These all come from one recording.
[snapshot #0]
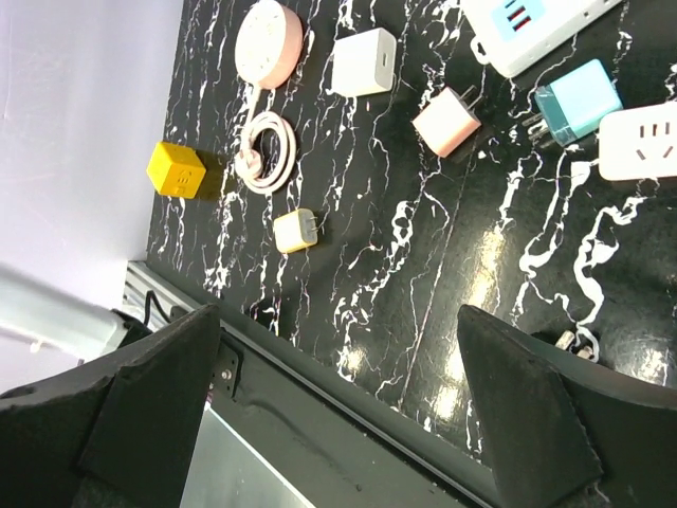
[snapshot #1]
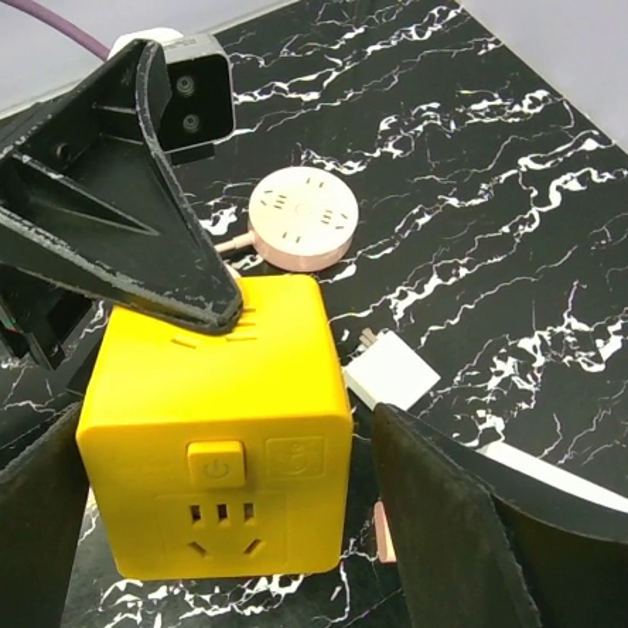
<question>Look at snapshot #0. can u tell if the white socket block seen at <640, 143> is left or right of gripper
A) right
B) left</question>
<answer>A</answer>
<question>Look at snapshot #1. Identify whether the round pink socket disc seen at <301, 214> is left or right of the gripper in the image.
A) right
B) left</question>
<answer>A</answer>
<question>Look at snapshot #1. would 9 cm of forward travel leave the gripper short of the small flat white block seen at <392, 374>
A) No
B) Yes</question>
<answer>B</answer>
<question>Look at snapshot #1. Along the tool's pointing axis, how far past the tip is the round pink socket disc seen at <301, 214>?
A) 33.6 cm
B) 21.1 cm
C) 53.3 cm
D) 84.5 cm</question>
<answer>A</answer>
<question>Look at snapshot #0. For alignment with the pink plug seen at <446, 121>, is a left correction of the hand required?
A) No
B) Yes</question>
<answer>A</answer>
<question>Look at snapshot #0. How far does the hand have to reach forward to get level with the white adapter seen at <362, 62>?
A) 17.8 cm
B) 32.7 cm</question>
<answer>B</answer>
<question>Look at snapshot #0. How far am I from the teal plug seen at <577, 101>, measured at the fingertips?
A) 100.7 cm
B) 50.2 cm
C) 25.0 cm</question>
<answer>C</answer>
